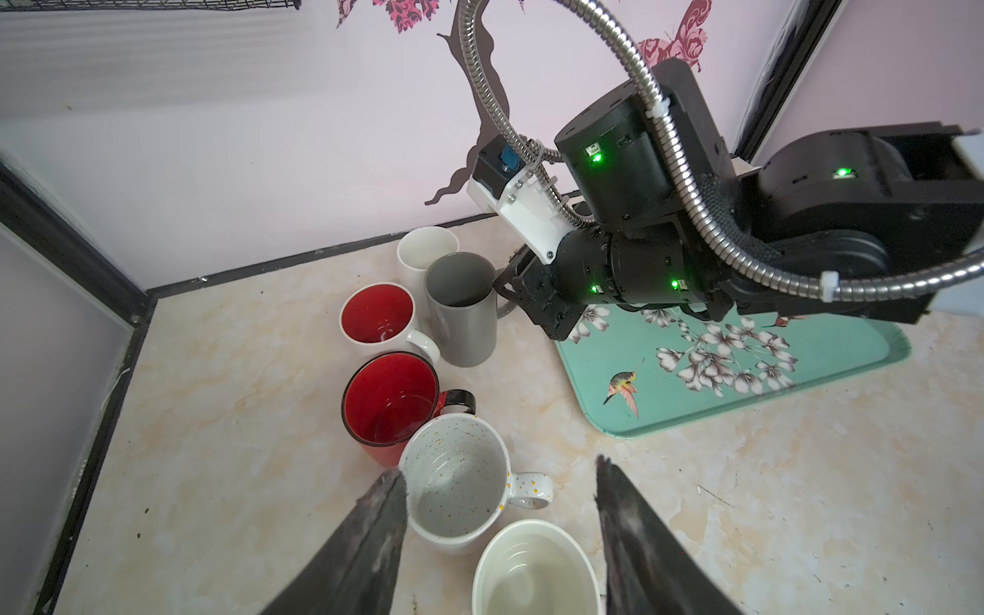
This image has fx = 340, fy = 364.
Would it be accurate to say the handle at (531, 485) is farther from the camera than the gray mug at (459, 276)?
No.
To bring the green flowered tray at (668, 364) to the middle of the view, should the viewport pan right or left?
Right.
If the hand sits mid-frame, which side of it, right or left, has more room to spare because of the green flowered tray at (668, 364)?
Left.
